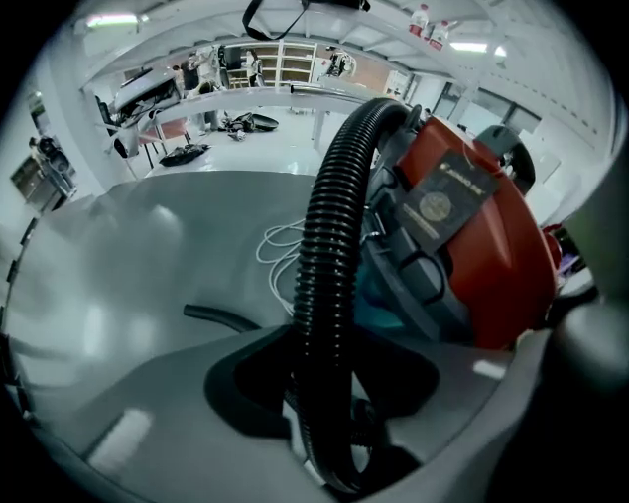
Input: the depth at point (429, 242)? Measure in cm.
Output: 9.5 centimeters.
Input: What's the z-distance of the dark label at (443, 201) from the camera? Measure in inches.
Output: 3.5 inches.
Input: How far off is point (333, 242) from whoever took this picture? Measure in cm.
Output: 8.5 centimeters.
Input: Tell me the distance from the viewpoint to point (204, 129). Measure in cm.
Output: 147.5 centimeters.
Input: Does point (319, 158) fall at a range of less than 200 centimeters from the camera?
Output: Yes.
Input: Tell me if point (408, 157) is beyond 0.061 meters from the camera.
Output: Yes.
